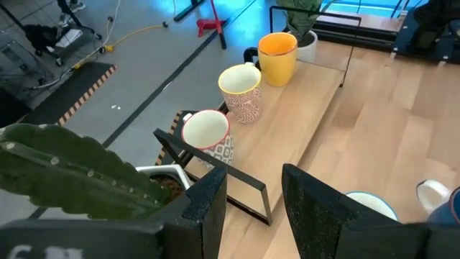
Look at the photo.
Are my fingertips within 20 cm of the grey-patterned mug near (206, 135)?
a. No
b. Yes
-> a.
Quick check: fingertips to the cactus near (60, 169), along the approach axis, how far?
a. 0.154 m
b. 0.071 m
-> b.
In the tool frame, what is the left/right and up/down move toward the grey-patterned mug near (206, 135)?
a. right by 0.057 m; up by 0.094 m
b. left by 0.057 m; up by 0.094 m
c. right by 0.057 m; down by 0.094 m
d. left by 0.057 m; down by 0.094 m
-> d.
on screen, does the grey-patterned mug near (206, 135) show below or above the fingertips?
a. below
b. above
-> b.
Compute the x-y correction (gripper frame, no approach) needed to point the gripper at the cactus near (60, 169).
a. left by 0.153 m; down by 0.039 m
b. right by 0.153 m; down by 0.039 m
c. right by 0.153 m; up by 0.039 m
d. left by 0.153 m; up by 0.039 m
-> a.
